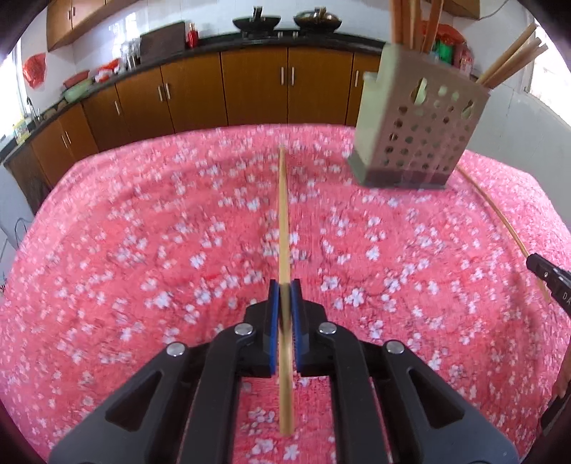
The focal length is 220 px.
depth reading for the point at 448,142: 16.7 centimetres
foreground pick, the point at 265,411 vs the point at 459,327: The point at 265,411
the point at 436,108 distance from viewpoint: 13.7 centimetres
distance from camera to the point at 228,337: 7.2 centimetres
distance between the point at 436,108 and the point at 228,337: 22.6 centimetres
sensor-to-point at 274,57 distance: 93.9 centimetres
